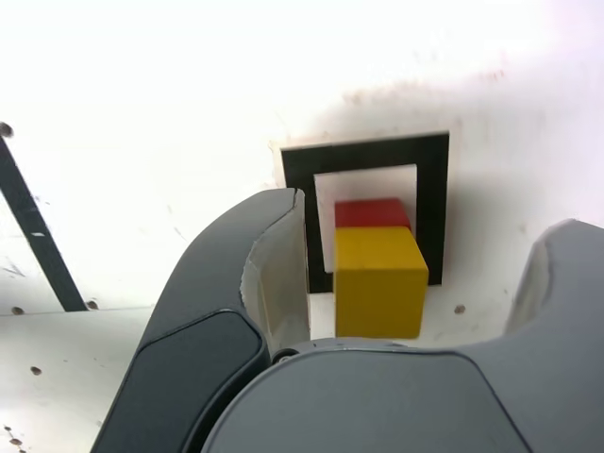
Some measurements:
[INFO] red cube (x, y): 373,213
